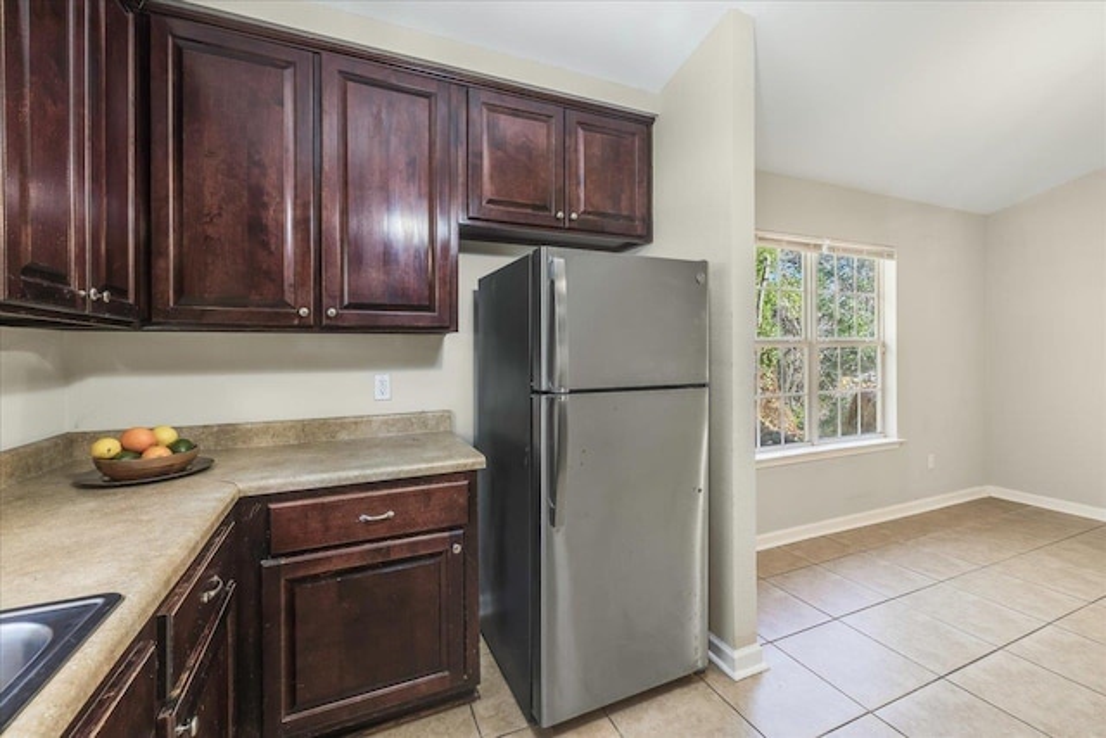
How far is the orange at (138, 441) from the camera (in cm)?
143.4
